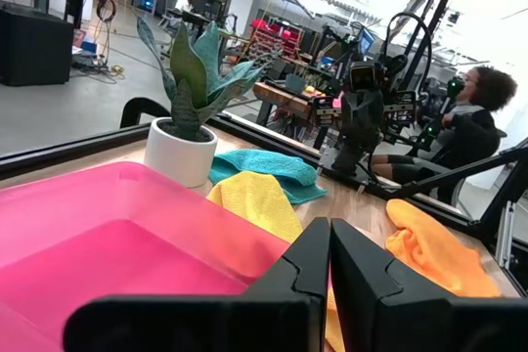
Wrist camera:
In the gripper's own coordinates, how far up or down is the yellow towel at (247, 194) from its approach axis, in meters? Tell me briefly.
Shift 0.095 meters down.
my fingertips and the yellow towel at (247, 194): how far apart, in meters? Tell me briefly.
It's 0.291 meters.
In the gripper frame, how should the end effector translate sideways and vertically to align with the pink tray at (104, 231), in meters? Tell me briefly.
Move 0.224 meters to the left and 0.110 meters down.
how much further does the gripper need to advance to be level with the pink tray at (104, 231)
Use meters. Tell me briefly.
The pink tray at (104, 231): 0.197 meters.
